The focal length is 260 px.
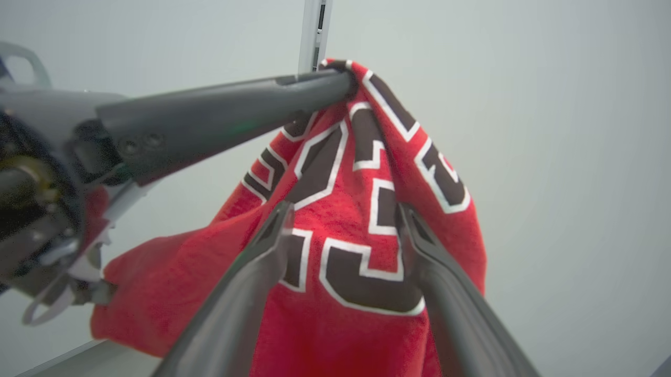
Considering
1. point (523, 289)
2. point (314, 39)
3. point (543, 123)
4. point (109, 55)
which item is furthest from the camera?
point (314, 39)

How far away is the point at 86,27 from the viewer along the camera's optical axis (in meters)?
0.411

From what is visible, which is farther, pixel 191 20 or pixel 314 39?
pixel 314 39

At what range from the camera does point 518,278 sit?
1.959 ft

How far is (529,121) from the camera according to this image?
0.513 meters

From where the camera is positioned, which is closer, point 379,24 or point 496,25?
point 496,25

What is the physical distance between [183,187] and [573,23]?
81.4 centimetres

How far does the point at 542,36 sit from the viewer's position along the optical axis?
0.459 metres

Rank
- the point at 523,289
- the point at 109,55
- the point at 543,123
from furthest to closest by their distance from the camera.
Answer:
the point at 523,289
the point at 543,123
the point at 109,55

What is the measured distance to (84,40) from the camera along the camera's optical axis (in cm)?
41.6

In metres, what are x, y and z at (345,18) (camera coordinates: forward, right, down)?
(0.690, 0.024, -0.508)

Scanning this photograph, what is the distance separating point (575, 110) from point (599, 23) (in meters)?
0.145

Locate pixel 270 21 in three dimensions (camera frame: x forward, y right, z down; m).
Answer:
(0.593, -0.154, -0.432)

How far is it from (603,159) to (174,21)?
84.7 cm

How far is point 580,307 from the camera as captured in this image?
531 millimetres

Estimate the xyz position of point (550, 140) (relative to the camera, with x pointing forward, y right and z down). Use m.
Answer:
(0.501, 0.425, -0.131)

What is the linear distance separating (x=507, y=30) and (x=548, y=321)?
63.5 cm

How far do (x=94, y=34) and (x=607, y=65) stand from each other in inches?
34.91

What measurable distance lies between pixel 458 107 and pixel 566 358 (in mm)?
633

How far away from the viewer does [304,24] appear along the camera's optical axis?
664mm

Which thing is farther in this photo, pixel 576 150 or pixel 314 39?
pixel 314 39

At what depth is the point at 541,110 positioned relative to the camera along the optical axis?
1.624 ft

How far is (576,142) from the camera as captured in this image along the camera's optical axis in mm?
476
